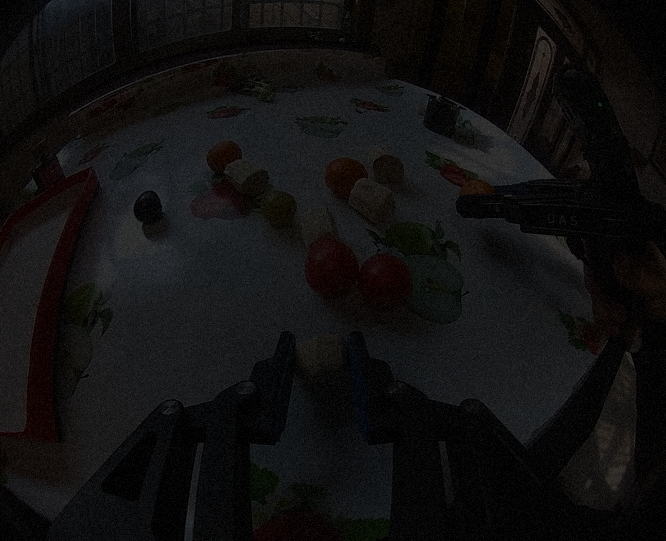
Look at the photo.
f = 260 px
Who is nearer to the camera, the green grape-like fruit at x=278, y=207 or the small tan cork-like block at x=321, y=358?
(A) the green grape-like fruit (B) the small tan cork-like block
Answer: B
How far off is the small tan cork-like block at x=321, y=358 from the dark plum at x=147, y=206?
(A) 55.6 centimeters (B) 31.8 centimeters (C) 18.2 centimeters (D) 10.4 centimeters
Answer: C
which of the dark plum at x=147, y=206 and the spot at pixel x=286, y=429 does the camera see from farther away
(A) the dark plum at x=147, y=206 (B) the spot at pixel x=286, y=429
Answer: A
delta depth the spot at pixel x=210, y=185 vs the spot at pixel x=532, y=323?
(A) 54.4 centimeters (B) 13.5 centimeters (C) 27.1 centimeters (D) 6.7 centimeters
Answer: D
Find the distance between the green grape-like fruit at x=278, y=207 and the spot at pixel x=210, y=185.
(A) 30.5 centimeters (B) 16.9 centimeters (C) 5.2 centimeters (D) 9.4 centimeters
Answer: D
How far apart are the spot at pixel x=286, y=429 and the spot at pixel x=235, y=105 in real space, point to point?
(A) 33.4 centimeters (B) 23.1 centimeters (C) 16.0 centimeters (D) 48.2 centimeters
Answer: D
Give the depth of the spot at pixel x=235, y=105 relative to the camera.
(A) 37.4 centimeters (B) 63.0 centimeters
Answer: A
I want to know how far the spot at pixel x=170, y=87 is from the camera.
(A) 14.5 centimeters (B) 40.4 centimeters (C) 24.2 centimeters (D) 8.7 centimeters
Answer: B
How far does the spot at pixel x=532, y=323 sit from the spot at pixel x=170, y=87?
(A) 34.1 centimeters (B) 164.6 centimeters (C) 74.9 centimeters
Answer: C
